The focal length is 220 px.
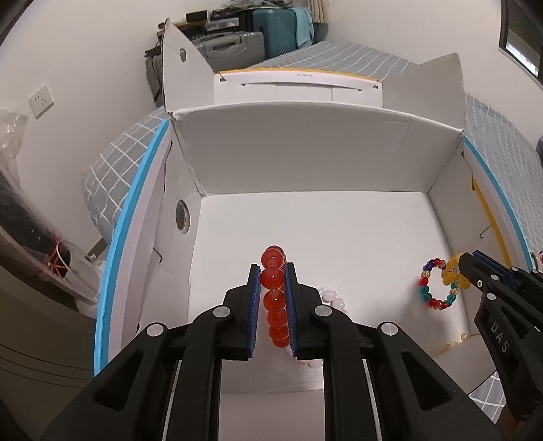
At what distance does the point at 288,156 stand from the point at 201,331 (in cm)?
18.7

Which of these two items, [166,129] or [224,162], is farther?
[224,162]

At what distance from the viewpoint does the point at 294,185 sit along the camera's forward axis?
25.2 centimetres

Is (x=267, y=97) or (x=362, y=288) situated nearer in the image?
(x=362, y=288)

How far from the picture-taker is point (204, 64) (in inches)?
10.42

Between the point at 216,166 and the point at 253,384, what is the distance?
22.0 centimetres

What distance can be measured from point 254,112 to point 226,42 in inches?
27.77

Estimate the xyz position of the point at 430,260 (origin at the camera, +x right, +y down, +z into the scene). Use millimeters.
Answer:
(188, 47, 202)

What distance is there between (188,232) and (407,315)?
24.5 centimetres

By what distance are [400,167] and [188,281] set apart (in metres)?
0.274

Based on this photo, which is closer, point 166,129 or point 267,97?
point 166,129

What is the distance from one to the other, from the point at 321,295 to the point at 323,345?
0.439 feet

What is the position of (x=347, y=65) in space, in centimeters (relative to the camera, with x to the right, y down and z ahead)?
(31.1, -63.3, 66.9)

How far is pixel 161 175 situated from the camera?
152 mm

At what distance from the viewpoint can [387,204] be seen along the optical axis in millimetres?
251

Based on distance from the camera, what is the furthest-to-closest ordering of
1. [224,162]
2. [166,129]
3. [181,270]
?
[224,162] → [181,270] → [166,129]

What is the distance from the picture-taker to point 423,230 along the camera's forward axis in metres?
0.228

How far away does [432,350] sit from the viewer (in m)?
0.149

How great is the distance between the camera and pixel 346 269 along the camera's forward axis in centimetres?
20.7

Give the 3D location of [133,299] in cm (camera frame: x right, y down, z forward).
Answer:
(-8.4, 4.8, 10.5)

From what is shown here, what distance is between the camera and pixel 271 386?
14.9 centimetres

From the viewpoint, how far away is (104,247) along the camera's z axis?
32.45 inches

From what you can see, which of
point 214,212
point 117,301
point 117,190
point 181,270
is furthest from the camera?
point 117,190
